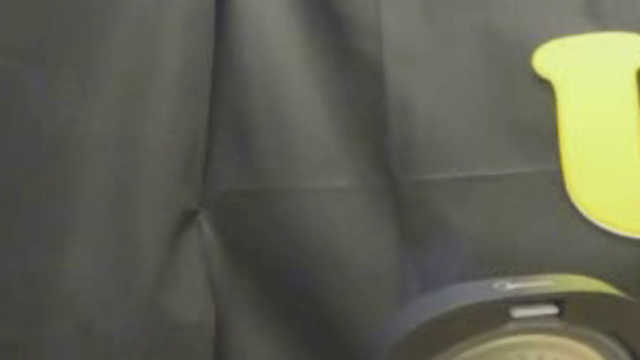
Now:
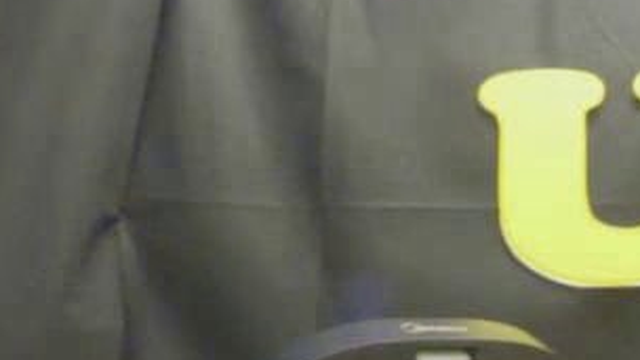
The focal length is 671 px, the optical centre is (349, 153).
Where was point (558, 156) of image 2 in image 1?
[614, 116]
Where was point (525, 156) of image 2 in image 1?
[582, 118]
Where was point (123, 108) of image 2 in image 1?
[191, 105]
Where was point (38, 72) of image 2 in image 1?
[107, 78]
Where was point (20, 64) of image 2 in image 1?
[88, 72]
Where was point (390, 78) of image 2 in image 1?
[446, 54]
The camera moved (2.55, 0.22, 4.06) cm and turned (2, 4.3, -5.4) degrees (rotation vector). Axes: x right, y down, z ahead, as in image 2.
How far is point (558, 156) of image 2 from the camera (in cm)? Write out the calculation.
In image 1: (614, 116)
Lens distortion: too large to triangulate
Depth by eye ≈ 85.1 cm
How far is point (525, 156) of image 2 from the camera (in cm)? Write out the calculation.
In image 1: (582, 118)
Lens distortion: too large to triangulate
Depth by eye ≈ 86.5 cm
